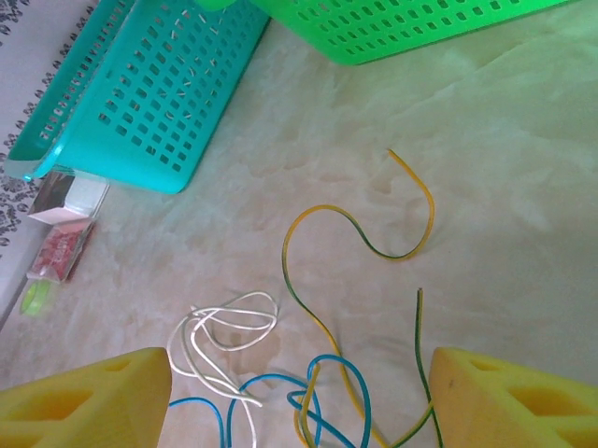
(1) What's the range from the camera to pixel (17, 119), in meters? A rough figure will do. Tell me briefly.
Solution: The distance from the camera to pixel (17, 119) is 0.58 meters.
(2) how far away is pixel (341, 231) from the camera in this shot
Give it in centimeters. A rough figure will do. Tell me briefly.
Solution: Pixel (341, 231) appears at a camera distance of 19 centimeters.
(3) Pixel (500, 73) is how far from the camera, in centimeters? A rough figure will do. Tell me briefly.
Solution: The range from the camera to pixel (500, 73) is 17 centimeters.
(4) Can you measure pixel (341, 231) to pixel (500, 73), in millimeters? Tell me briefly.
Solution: Taking depth into account, pixel (341, 231) and pixel (500, 73) are 104 millimeters apart.
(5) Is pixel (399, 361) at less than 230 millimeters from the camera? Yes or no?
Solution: yes
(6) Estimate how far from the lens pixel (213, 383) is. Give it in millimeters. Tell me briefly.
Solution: From the lens, pixel (213, 383) is about 204 millimeters away.
